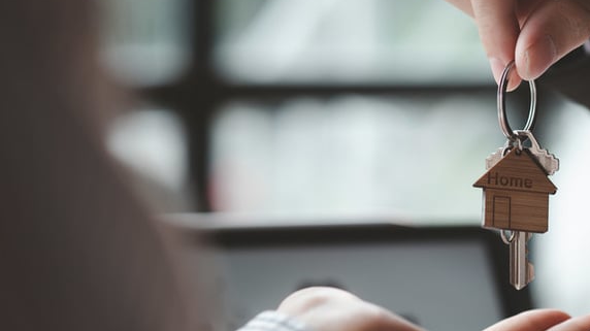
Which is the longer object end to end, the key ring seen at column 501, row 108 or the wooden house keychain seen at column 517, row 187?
wooden house keychain
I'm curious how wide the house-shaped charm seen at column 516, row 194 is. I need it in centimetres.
3.5
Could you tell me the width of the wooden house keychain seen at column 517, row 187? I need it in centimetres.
3.3
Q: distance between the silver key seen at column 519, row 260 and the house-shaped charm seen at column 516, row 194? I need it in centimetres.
2.8
